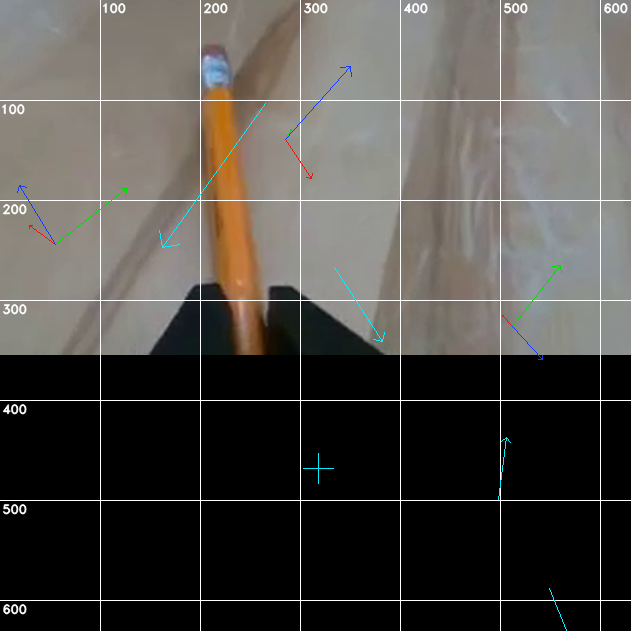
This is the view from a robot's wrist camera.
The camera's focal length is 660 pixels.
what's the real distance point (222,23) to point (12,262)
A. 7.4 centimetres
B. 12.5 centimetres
A. 7.4 centimetres
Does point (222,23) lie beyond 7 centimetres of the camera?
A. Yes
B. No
A. Yes
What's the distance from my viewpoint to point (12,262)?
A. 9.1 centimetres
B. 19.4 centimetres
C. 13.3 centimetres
A. 9.1 centimetres
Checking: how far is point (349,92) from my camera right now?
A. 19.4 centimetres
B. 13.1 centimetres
B. 13.1 centimetres
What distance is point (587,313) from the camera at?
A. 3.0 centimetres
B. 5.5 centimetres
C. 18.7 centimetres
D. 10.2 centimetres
D. 10.2 centimetres
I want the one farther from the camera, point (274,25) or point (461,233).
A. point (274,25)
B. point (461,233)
A. point (274,25)
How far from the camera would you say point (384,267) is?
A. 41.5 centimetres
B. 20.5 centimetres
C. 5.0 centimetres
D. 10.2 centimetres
D. 10.2 centimetres
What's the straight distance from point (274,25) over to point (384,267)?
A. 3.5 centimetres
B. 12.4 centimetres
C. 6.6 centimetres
C. 6.6 centimetres
